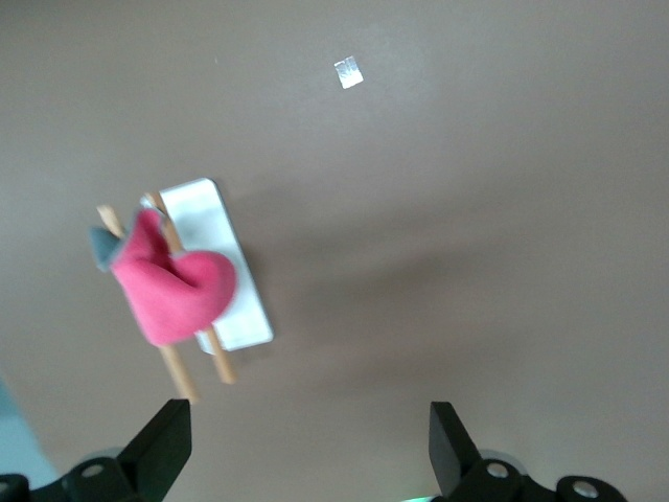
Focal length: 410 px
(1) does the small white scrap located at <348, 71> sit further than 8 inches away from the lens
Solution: yes
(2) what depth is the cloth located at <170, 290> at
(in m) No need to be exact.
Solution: 0.42 metres
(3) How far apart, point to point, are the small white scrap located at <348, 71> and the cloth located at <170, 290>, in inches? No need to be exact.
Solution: 13 inches
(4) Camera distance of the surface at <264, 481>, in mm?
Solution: 663 millimetres
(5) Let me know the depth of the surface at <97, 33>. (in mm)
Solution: 489 millimetres
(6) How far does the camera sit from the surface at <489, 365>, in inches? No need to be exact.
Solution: 22 inches
